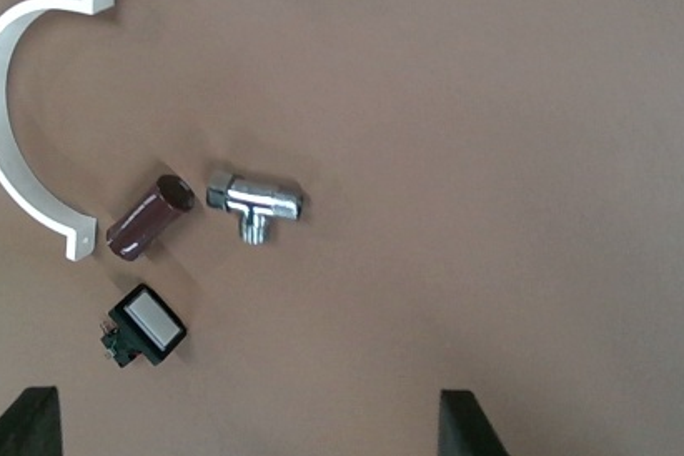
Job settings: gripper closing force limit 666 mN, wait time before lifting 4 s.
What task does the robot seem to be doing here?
It seems to be getting ready to pick up one of the small parts lying on the flat surface.
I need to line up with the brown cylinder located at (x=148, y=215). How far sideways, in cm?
left by 8.0 cm
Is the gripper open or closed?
The gripper is open, with its two fingers wide apart.
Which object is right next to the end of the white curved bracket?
The brown cylinder
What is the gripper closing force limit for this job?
666 mN
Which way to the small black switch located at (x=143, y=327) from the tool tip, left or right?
left
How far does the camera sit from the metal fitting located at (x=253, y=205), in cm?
approx. 39.4 cm
